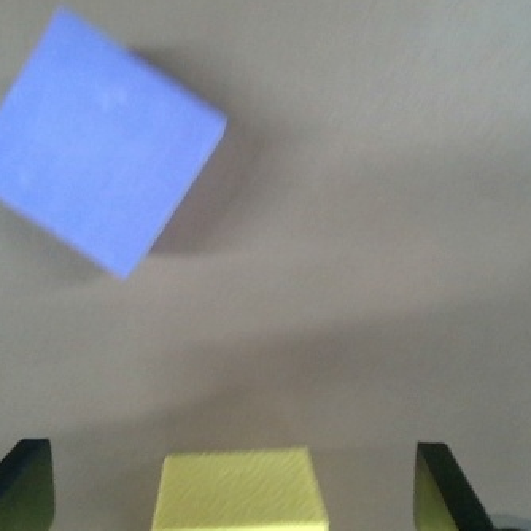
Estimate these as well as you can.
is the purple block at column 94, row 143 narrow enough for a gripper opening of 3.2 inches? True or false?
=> true
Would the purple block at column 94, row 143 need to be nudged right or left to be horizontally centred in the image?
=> right
